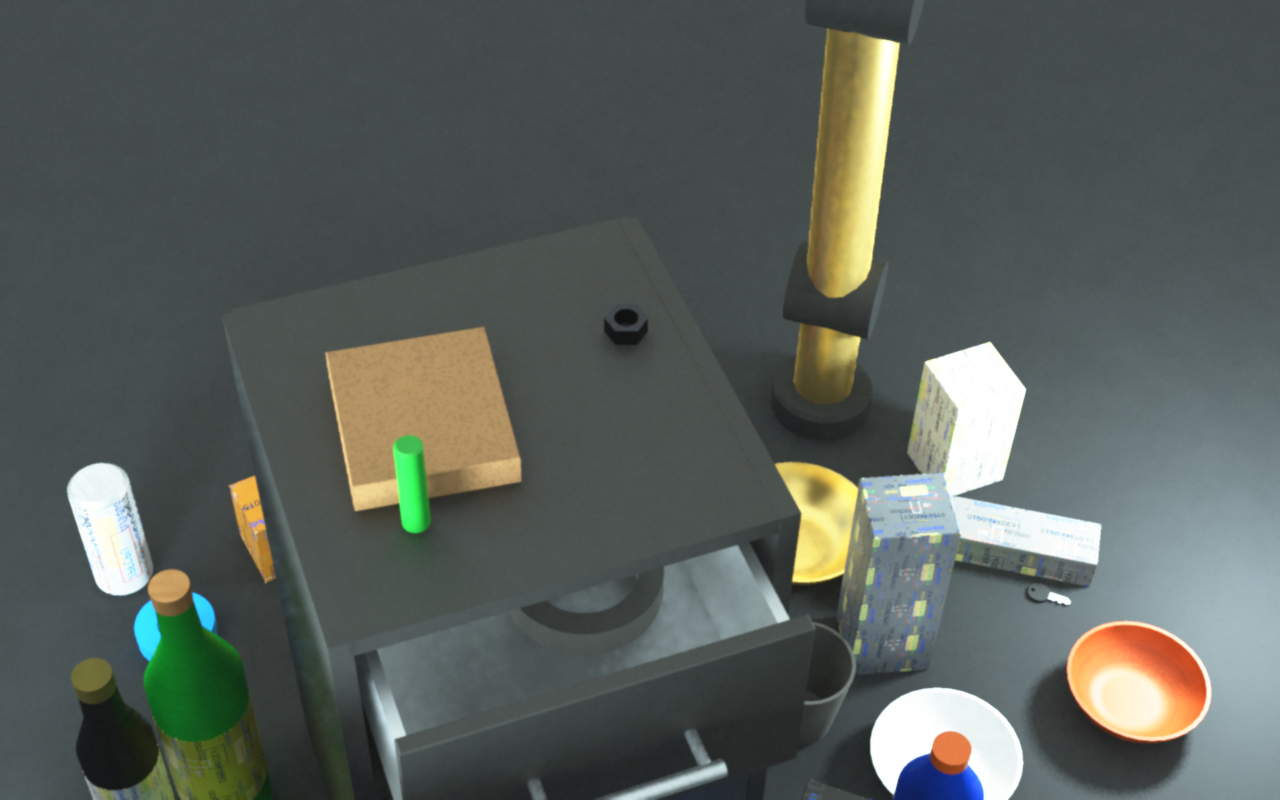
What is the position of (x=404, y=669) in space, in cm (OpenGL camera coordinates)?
(-16.0, -18.3, -125.5)

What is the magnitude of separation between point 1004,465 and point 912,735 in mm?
322

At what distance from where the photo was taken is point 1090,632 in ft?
5.469

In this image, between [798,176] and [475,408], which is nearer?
[475,408]

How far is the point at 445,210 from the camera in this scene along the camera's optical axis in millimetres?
2087

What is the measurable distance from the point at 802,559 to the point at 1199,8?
1.066 m

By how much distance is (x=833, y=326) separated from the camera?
1.758 m

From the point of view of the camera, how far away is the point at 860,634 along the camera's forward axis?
1.626m

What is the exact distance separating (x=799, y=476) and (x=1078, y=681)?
32.8 centimetres

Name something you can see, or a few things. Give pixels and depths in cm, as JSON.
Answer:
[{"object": "key", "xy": [1045, 594], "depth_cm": 173.5}, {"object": "bottle", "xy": [115, 740], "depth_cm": 141.8}]

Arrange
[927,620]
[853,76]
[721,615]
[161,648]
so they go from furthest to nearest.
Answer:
[927,620]
[853,76]
[161,648]
[721,615]

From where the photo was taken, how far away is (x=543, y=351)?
1237mm

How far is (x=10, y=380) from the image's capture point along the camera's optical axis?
189.7 centimetres

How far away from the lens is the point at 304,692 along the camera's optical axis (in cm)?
149.4

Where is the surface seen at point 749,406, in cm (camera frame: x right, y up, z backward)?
(11.2, -0.7, -189.4)

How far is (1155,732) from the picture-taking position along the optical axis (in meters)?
1.630

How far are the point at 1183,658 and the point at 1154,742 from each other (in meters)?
0.099

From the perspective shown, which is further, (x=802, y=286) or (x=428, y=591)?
(x=802, y=286)
